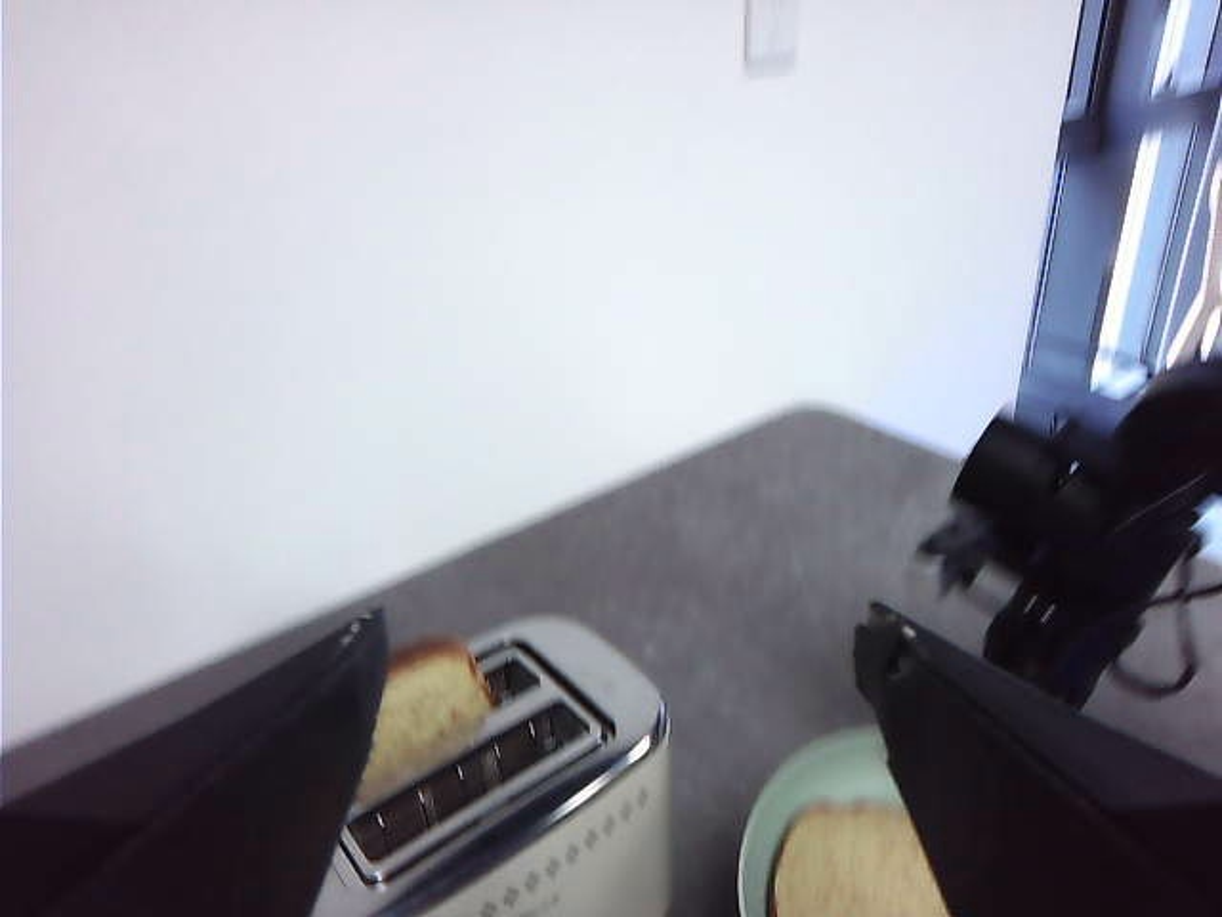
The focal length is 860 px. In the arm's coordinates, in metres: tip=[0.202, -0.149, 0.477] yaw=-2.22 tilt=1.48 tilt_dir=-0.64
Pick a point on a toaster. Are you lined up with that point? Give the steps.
Toaster: pixel (541, 820)
Spot straight below the gripper: below the image
Error right in the image ≈ -0.058 m
Error up in the image ≈ 0.222 m
Image right, in the arm's axes = (cos(yaw), sin(yaw)) = (cos(-2.22), sin(-2.22)) = (-0.605, -0.797)
Image up, in the arm's axes = (-sin(yaw), cos(yaw)) = (0.797, -0.605)
Move = error right × image right + error up × image up = -0.058 × (-0.605, -0.797) + 0.222 × (0.797, -0.605) = (0.212, -0.088) m
Target = tip + move = (0.202, -0.149) + (0.212, -0.088) = (0.414, -0.237) m
Distance to move = √(0.212² + (-0.088)²) = 0.230 m
Lined up (within 0.02 m)? 0.230 ≥ 0.02, so no
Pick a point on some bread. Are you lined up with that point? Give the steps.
Bread: pixel (837, 879)
Spot straight below the gripper: below the image
Error right in the image ≈ 0.100 m
Error up in the image ≈ 0.223 m
Image right, in the arm's axes = (cos(yaw), sin(yaw)) = (cos(-2.22), sin(-2.22)) = (-0.605, -0.797)
Image up, in the arm's axes = (-sin(yaw), cos(yaw)) = (0.797, -0.605)
Move = error right × image right + error up × image up = 0.100 × (-0.605, -0.797) + 0.223 × (0.797, -0.605) = (0.117, -0.215) m
Target = tip + move = (0.202, -0.149) + (0.117, -0.215) = (0.319, -0.364) m
Distance to move = √(0.117² + (-0.215)²) = 0.245 m
Lined up (within 0.02 m)? 0.245 ≥ 0.02, so no
